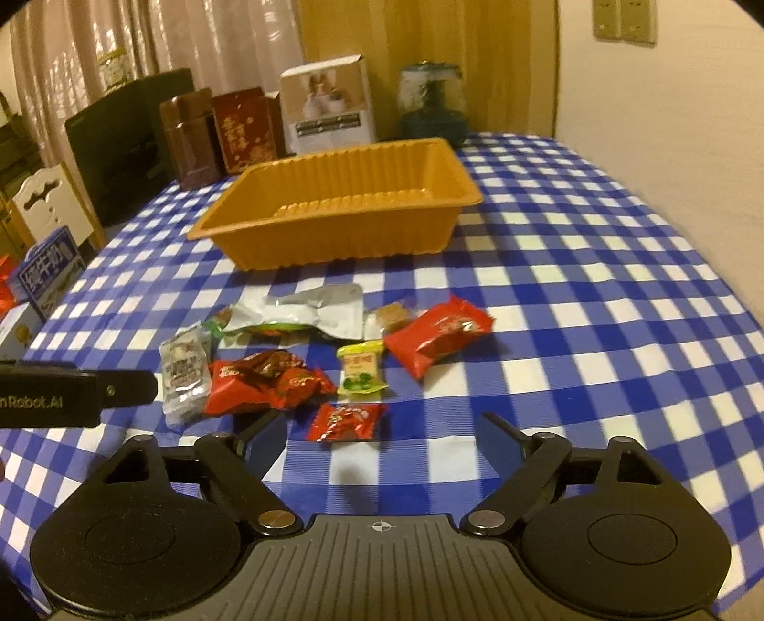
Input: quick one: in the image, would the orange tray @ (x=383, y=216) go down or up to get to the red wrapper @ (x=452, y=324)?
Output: down
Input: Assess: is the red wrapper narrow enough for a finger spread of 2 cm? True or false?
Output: false
